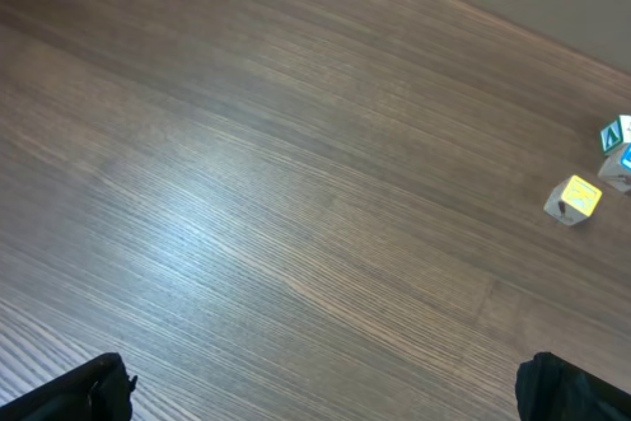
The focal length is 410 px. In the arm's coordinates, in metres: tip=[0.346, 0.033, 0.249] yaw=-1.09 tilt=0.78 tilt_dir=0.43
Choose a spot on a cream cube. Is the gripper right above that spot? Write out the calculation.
Cream cube: at (574, 199)
Going straight down, the gripper lands at: (314, 369)
Offset right in the picture ≈ 0.232 m
Offset up in the picture ≈ 0.147 m
Picture right, in the arm's axes = (cos(yaw), sin(yaw)) = (cos(-1.09), sin(-1.09)) = (0.462, -0.887)
Picture up, in the arm's axes = (-sin(yaw), cos(yaw)) = (0.887, 0.462)
Move = offset right · picture right + offset up · picture up = 0.232 · (0.462, -0.887) + 0.147 · (0.887, 0.462) = (0.238, -0.138) m
Goal = tip + move = (0.346, 0.033) + (0.238, -0.138) = (0.584, -0.105) m
Length of the move = √(0.238² + (-0.138)²) = 0.275 m
Lined up (within 0.02 m)? 0.275 ≥ 0.02, so no
